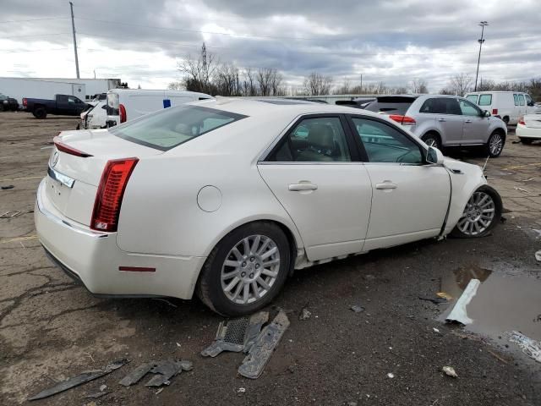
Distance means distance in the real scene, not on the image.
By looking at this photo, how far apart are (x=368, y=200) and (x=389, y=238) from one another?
55 centimetres

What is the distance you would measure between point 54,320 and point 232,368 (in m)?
1.43

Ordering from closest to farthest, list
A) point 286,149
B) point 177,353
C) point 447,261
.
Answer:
point 177,353 → point 286,149 → point 447,261

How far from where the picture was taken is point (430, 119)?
409 inches

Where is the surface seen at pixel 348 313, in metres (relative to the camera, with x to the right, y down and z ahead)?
(0.61, 0.86, 3.35)

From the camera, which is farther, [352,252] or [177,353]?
[352,252]

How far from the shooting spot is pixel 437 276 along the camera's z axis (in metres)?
4.10

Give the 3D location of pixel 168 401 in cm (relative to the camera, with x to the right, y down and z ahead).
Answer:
(-56, 109, 235)

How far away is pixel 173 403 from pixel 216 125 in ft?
6.38

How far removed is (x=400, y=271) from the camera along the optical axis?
4.15m

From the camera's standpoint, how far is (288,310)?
3346 millimetres

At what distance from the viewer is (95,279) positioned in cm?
270

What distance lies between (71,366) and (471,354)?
8.41 ft

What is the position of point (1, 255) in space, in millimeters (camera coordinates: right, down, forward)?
(-2686, 527, 4262)

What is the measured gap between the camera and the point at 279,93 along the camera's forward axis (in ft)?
180

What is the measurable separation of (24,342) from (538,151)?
16.1m

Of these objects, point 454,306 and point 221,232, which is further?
point 454,306

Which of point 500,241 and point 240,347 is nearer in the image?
point 240,347

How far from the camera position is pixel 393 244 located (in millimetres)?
4125

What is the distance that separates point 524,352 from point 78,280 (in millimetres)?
3016

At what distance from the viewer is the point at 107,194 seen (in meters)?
2.65

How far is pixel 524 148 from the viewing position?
1559 cm

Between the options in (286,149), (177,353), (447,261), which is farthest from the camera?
(447,261)
